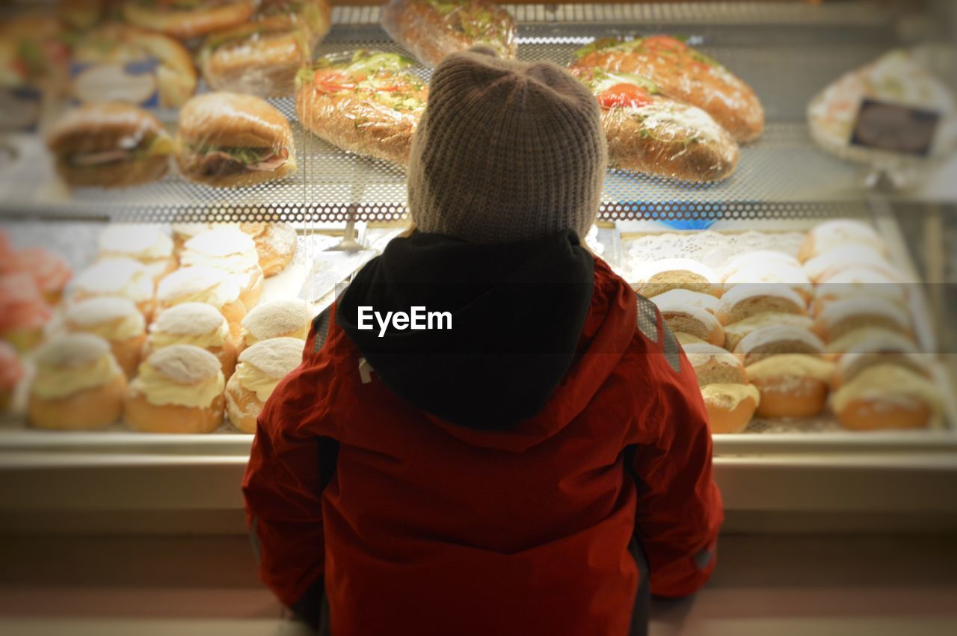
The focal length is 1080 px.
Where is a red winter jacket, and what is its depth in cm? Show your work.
Position in the image: (488, 492)
Edge pixels: (251, 519), (710, 465)
Apparent size = sqrt((710 - 251)^2 + (519 - 465)^2) = 462 px
Actual size: about 41.1 cm
Depth = focal length * actual size / apparent size = 1080 * 41.1 / 462 = 96.1 cm
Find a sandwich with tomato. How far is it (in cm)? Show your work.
Position in the image: (680, 78)
Edge pixels: (594, 41), (762, 113)
Apparent size = sqrt((762 - 594)^2 + (113 - 41)^2) = 183 px
Actual size: about 20.5 cm
Depth = focal length * actual size / apparent size = 1080 * 20.5 / 183 = 121.0 cm
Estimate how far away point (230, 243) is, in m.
1.301
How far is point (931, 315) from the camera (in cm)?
103.1
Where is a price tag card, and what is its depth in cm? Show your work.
Position in the image: (895, 128)
Edge pixels: (854, 125), (935, 132)
Apparent size = sqrt((935 - 854)^2 + (132 - 125)^2) = 81 px
Actual size: about 7.2 cm
Depth = focal length * actual size / apparent size = 1080 * 7.2 / 81 = 96.0 cm
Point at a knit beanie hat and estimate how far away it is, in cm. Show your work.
Position in the image: (505, 152)
Edge pixels: (410, 158), (605, 146)
Apparent size = sqrt((605 - 410)^2 + (158 - 146)^2) = 195 px
Actual size: about 15.7 cm
Depth = focal length * actual size / apparent size = 1080 * 15.7 / 195 = 87.0 cm
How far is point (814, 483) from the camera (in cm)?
116.8
